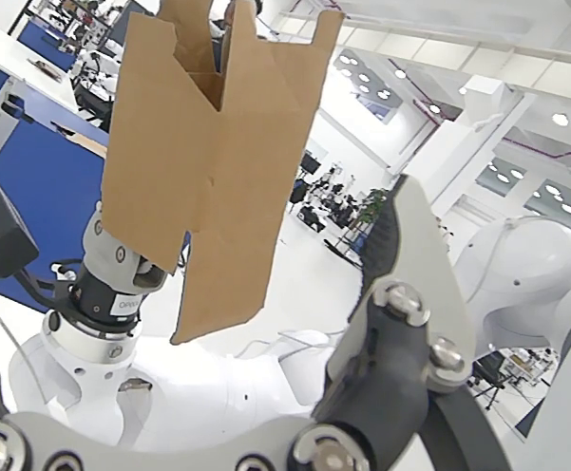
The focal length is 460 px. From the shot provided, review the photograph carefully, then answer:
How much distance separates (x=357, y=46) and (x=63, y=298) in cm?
701.4

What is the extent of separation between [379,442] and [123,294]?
280 mm

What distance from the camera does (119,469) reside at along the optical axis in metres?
0.064

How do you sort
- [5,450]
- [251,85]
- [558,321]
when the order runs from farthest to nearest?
[558,321]
[251,85]
[5,450]

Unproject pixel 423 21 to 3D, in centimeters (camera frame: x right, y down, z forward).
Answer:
(183.5, -282.1, 626.4)

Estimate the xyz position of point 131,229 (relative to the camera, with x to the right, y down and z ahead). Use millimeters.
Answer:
(-102, -2, 300)

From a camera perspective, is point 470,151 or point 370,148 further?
point 370,148

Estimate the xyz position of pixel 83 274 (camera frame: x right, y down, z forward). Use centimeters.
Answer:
(-14.8, 3.3, 32.4)

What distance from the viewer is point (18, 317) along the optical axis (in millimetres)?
616

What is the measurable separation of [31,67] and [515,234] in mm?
2241

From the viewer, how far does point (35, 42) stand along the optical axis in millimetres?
2491

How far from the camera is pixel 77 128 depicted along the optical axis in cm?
121.0

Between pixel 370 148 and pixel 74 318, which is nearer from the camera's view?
pixel 74 318

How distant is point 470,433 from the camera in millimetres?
91

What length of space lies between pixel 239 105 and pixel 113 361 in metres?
0.219

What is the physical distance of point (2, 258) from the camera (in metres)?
0.249

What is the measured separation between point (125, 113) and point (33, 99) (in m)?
1.171

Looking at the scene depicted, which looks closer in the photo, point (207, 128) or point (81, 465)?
point (81, 465)

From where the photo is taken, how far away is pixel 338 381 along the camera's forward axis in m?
0.088

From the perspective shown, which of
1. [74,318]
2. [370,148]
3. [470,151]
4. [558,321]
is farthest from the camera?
[370,148]

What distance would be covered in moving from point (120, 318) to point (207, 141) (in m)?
0.167

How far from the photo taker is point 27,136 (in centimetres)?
98.4

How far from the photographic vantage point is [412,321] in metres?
0.093
